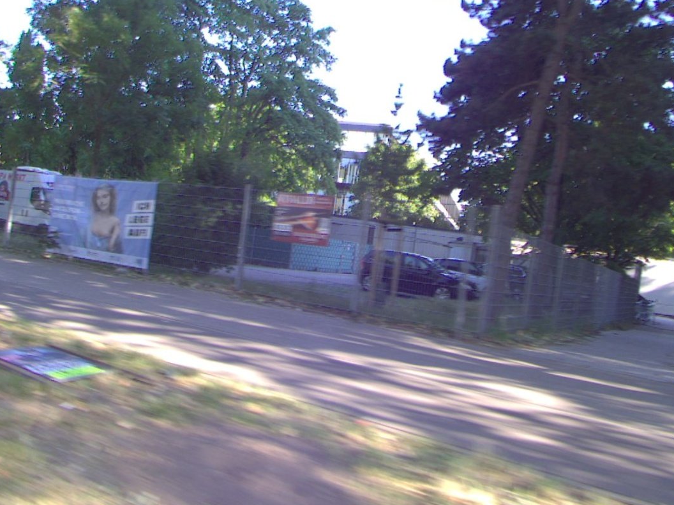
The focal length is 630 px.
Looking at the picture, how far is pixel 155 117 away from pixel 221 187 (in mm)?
4816

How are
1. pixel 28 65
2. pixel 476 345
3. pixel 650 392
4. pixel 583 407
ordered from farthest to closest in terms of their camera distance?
pixel 28 65 > pixel 476 345 > pixel 650 392 > pixel 583 407

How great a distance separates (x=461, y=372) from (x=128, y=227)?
866 centimetres

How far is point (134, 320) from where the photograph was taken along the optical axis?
25.4 feet

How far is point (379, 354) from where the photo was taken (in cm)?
737

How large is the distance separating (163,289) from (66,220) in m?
4.32

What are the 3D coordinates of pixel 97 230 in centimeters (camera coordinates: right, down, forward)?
(-524, -46, 1370)

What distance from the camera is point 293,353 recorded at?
6.81m

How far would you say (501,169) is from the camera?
2602cm

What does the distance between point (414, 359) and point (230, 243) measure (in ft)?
26.2

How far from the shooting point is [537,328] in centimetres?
1238

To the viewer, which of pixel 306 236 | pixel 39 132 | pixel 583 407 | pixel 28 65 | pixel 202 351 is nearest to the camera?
pixel 583 407

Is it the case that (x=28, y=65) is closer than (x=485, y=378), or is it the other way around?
(x=485, y=378)

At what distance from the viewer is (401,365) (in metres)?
6.94

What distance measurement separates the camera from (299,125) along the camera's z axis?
32.5 m

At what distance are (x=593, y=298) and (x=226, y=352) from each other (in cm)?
1452

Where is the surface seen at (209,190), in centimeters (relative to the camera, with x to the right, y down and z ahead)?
(-292, -134, 1429)

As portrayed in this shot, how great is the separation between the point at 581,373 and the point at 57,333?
6018 millimetres

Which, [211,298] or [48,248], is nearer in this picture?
[211,298]

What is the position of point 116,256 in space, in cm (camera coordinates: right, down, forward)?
(-470, 7, 1333)

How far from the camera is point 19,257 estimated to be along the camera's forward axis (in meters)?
14.3

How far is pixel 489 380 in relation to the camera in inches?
261
